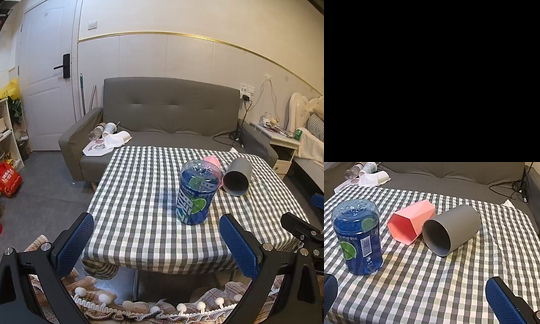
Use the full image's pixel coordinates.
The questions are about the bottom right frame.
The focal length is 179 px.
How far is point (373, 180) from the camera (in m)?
1.008
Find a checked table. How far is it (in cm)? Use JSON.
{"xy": [441, 285], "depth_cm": 26.1}
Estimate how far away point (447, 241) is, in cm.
34.3
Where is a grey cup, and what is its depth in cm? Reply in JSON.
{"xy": [450, 230], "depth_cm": 28.2}
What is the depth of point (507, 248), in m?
0.333
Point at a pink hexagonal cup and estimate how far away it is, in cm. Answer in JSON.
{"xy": [411, 221], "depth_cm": 30.9}
